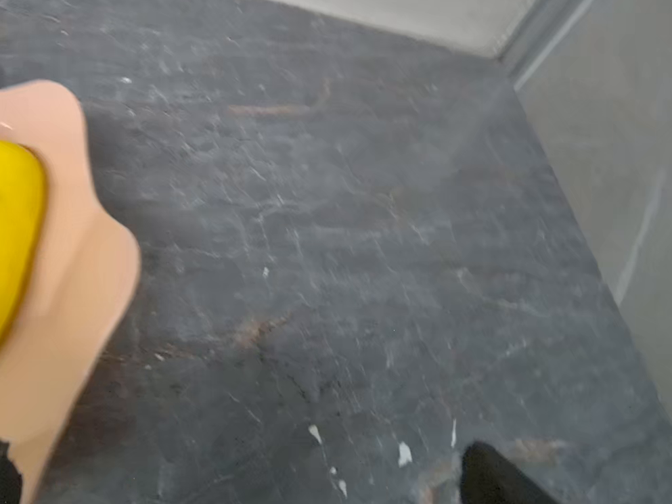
- Range to the spot at (502,419)?
(A) 19.7 cm (B) 28.2 cm
- (B)
- Need depth of the spot at (269,231) from the camera.
(A) 14.7 cm (B) 103.8 cm (C) 28.3 cm (D) 54.2 cm
- (C)
- Depth reading at the spot at (579,222)?
(A) 72.1 cm (B) 44.1 cm (C) 117.7 cm
- (B)
- The spot at (428,62) is it farther from camera than the spot at (19,38)?
(A) No (B) Yes
- (B)
- depth of the spot at (418,167)
(A) 36.9 cm (B) 17.6 cm
- (A)
